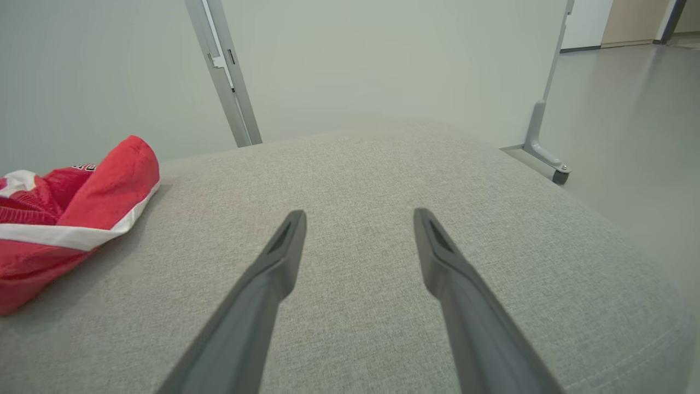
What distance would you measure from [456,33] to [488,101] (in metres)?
0.259

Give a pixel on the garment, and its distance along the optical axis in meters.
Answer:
(70, 218), 0.240 meters

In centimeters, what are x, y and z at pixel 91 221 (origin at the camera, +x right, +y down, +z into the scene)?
(-24.8, 2.4, 25.0)

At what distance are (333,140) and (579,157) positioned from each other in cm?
112.9

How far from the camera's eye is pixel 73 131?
673mm

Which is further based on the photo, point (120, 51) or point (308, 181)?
point (120, 51)

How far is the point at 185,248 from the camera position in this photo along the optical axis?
0.860 ft

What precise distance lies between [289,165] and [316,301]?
0.751 ft

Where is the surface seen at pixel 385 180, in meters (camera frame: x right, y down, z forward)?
(0.046, -0.020, 0.338)

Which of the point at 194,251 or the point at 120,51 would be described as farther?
the point at 120,51

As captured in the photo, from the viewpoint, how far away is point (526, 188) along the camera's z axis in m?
0.312

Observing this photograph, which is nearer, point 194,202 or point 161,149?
point 194,202

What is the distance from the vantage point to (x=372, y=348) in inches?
7.31

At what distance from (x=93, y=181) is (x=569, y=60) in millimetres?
3400

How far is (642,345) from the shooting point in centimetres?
17.9

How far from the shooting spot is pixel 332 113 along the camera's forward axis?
2.670 ft

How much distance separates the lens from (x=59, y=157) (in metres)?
0.699

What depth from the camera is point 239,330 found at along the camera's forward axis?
6.1 cm
